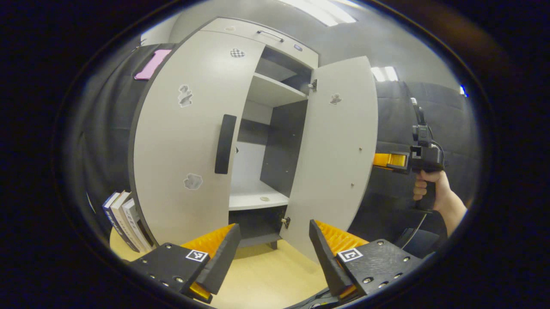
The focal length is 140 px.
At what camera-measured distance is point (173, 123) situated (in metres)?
0.26

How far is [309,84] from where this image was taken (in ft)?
1.51

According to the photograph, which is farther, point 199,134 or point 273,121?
point 273,121

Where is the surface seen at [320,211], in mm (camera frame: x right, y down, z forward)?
(156, 210, 410)

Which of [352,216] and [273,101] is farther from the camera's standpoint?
[273,101]

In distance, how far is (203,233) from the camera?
353mm

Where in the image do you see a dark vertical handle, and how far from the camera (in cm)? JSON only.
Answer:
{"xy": [225, 143], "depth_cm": 33.2}

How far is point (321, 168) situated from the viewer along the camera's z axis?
1.410ft

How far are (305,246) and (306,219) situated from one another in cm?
14.9

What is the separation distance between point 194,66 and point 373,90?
51.0cm

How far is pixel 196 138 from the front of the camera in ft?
1.00

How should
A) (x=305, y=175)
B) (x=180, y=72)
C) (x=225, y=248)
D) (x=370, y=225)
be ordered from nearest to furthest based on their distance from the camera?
(x=225, y=248)
(x=180, y=72)
(x=305, y=175)
(x=370, y=225)

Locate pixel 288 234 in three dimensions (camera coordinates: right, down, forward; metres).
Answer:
(0.063, 0.394, 0.521)

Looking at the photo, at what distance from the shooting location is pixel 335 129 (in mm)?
393

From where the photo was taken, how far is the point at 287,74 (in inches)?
20.38

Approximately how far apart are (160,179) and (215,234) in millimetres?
281

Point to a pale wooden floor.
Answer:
(266, 279)

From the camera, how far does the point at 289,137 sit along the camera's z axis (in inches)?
22.05

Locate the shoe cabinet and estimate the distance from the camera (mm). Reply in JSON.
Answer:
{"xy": [275, 92], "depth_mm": 458}

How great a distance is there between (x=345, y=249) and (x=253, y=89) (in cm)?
54.6
